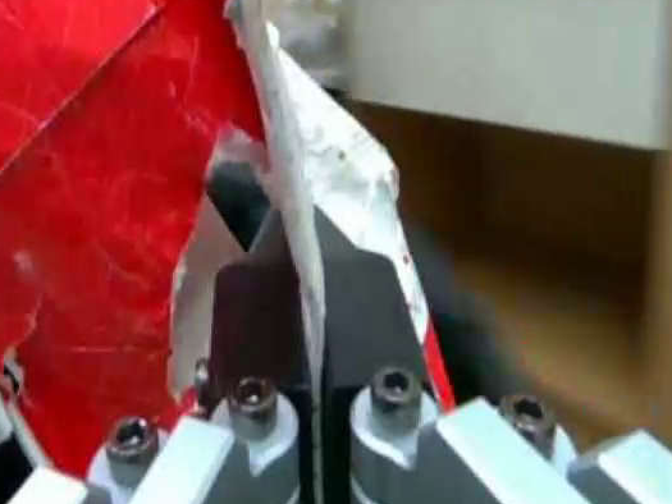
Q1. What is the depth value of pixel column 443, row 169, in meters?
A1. 0.973 meters

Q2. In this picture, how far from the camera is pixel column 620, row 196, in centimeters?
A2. 90.2 centimeters

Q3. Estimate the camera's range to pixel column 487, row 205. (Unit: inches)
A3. 41.6 inches

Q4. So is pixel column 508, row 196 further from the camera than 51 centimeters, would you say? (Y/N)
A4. Y

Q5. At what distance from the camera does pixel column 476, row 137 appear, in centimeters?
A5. 101.6 centimeters

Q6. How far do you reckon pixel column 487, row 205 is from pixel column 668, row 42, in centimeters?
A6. 51.3 centimeters

